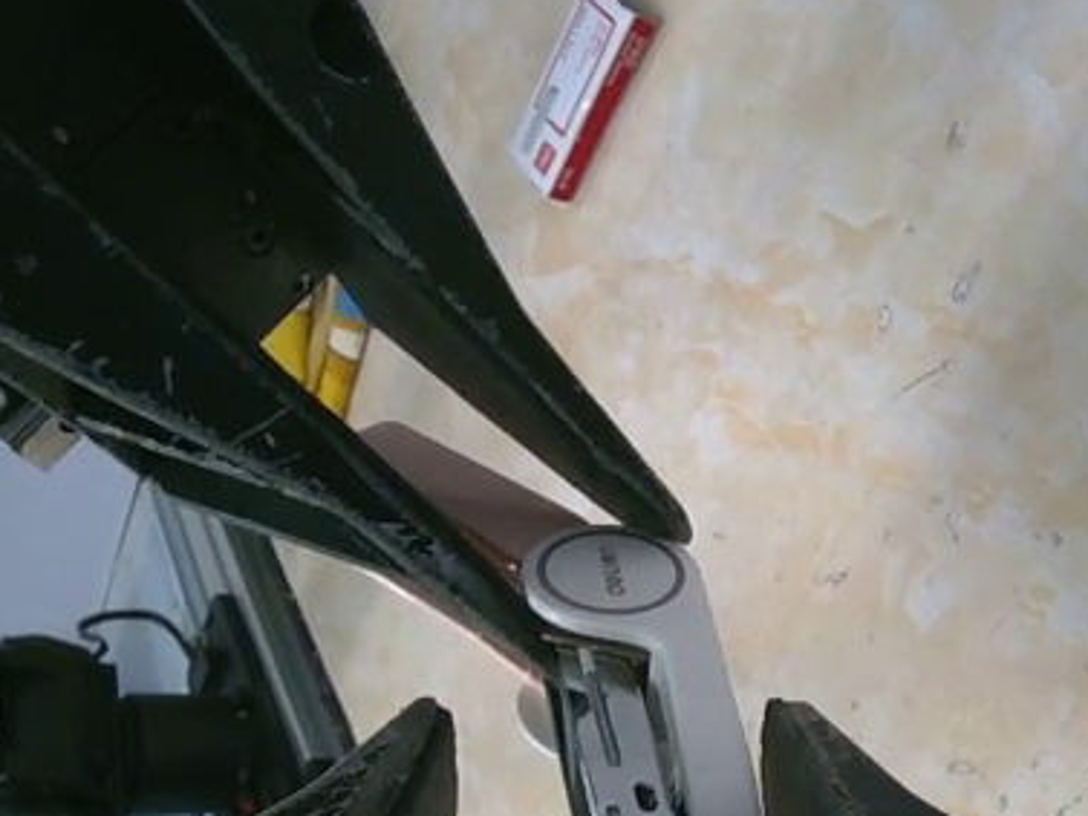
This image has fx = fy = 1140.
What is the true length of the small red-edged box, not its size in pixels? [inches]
3 inches

